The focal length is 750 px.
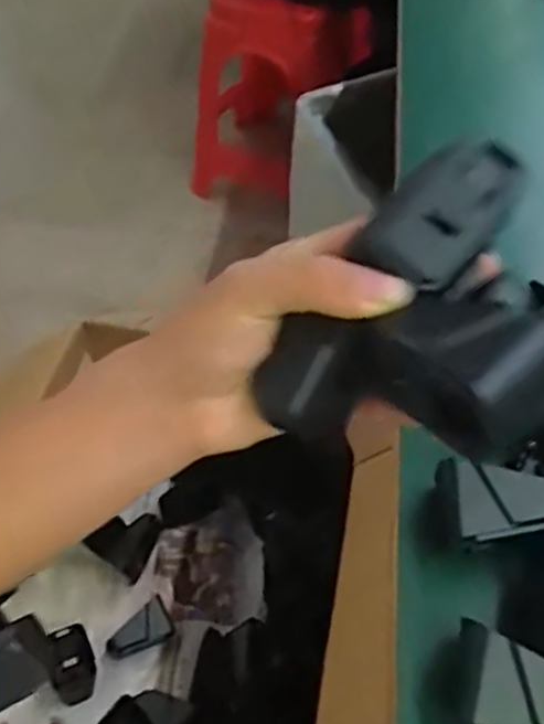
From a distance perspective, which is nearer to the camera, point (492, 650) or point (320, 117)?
point (492, 650)

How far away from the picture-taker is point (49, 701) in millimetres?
762

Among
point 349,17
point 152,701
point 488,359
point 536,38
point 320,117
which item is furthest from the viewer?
point 349,17

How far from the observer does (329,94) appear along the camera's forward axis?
3.202 ft

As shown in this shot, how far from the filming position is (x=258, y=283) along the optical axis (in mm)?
282

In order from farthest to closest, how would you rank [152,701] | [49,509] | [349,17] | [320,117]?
1. [349,17]
2. [320,117]
3. [152,701]
4. [49,509]

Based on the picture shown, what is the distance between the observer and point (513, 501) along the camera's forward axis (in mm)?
381

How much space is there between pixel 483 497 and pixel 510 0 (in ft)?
2.31

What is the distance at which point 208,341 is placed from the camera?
0.29 m

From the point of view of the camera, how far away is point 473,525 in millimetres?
379

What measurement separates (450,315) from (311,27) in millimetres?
1451

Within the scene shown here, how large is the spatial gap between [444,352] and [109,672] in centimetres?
66.1

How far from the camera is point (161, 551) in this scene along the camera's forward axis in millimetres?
876

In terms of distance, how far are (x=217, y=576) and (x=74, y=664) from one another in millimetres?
169

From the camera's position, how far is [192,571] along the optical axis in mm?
859

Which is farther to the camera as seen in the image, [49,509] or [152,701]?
[152,701]

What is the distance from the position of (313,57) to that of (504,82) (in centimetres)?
82.8

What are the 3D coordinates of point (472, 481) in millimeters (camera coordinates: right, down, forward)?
(100, 59, 384)

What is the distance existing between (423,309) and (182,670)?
64.1cm

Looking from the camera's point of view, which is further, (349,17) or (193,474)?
(349,17)

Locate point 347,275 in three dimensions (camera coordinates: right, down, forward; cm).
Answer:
(2.7, -3.2, 26.9)

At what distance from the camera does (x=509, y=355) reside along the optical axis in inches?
9.49

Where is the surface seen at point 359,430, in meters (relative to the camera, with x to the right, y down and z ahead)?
(0.094, 0.073, 0.821)
